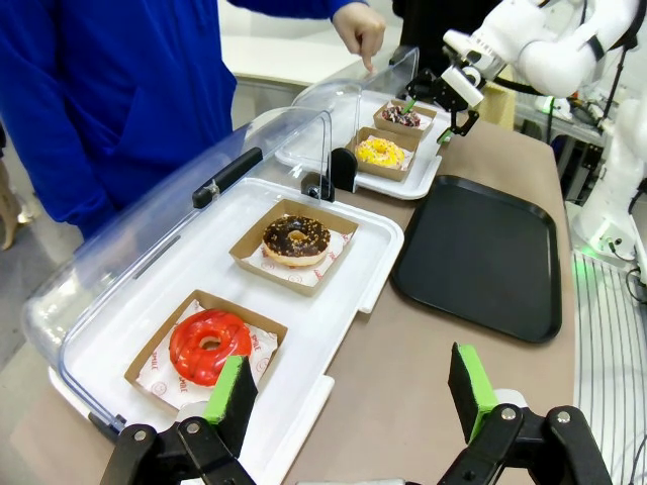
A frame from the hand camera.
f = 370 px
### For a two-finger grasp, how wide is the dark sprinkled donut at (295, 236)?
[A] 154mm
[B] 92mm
B

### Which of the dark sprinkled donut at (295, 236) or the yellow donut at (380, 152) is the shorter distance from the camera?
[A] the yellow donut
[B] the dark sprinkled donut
B

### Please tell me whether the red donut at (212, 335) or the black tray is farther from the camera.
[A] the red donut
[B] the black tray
B

